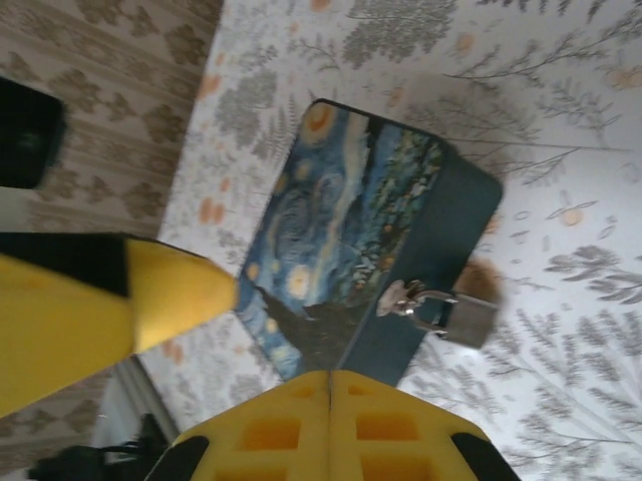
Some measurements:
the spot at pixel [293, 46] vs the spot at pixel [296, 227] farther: The spot at pixel [293, 46]
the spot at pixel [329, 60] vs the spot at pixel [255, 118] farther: The spot at pixel [255, 118]
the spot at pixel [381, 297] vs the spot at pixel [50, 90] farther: The spot at pixel [50, 90]
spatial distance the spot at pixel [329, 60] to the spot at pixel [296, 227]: 21.8 centimeters
